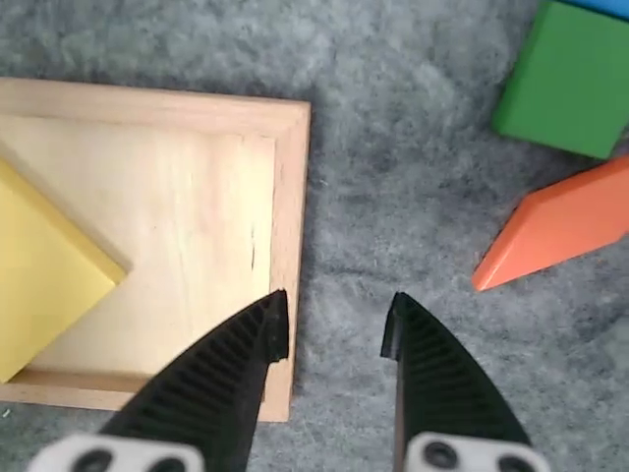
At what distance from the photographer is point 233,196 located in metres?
0.15

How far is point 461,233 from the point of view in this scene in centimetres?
15.3

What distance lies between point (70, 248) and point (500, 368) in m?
0.16

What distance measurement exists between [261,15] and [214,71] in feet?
0.07

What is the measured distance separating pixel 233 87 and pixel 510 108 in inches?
3.24

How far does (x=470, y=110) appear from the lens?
0.14 meters

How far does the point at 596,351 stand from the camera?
171mm

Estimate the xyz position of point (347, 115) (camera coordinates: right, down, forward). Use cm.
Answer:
(0.7, -3.8, 13.9)

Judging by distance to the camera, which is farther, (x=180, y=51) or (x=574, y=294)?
(x=574, y=294)

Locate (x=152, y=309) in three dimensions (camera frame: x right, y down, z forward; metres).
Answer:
(-0.064, 0.027, 0.166)

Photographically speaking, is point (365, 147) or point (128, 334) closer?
point (365, 147)

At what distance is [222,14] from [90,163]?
0.06 meters

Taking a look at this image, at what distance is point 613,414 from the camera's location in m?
0.18

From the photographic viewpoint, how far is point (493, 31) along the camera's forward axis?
0.422ft

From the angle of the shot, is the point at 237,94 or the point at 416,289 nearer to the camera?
the point at 237,94

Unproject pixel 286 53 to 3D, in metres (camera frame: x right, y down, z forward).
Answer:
(-0.011, -0.054, 0.132)

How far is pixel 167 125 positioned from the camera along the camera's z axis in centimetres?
13.2

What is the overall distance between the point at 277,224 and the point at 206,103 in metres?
0.04

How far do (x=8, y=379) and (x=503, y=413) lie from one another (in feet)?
0.59

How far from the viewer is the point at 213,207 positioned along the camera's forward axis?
0.15 m

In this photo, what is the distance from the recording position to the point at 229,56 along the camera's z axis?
13.3 cm
